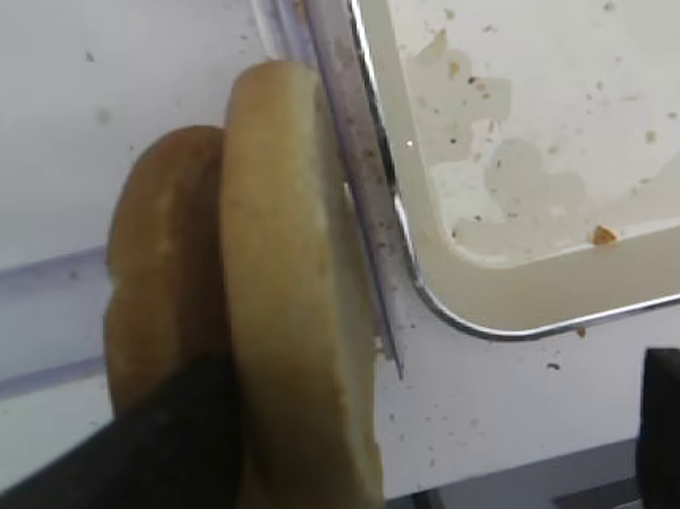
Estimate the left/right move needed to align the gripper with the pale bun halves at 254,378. Estimate: 28 millimetres left.
